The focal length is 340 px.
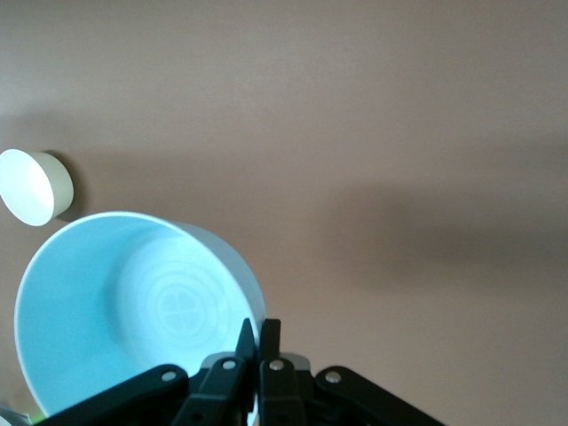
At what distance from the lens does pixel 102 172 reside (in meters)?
0.51

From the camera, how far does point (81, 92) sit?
483 millimetres

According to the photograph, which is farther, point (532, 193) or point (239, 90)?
point (239, 90)

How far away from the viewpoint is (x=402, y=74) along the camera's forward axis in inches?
13.60

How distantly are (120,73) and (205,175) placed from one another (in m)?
0.18

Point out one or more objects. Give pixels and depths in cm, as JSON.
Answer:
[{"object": "blue bowl", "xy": [124, 311], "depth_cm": 19.9}, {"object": "white bowl", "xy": [31, 186], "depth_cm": 54.1}]

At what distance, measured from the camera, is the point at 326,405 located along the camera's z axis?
106 millimetres

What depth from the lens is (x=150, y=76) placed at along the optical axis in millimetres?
440

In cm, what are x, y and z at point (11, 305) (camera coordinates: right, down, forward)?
(-56.7, 18.8, 70.1)

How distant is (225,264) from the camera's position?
144 mm

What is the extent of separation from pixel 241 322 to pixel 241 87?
0.988 ft

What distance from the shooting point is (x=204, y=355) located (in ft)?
0.65

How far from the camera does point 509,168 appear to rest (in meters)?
0.34

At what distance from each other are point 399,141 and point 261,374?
1.025ft

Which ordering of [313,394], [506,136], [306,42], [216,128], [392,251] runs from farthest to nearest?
1. [216,128]
2. [392,251]
3. [306,42]
4. [506,136]
5. [313,394]

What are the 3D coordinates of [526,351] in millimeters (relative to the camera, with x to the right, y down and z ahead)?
(274, 156, 387)

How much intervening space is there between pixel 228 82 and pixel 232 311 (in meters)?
0.30

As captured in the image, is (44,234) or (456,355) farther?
(44,234)
